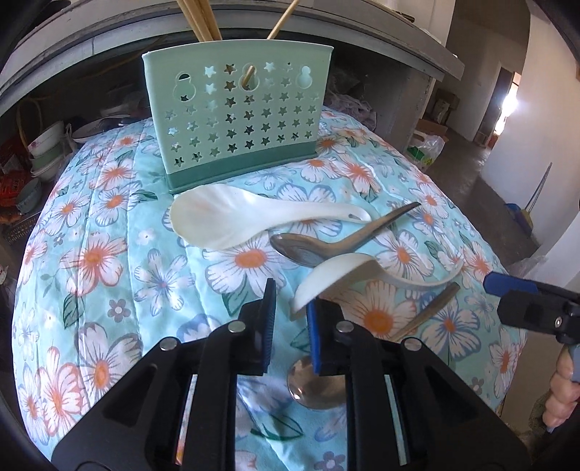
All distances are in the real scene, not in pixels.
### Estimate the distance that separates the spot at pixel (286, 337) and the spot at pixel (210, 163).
~17.5 centimeters.

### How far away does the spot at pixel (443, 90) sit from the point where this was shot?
~300.9 centimeters.

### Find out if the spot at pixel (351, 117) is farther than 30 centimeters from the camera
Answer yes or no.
Yes.

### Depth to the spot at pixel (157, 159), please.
~22.7 centimeters.

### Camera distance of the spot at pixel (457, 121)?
~311.6 centimeters.

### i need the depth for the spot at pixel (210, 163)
~20.7 centimeters.

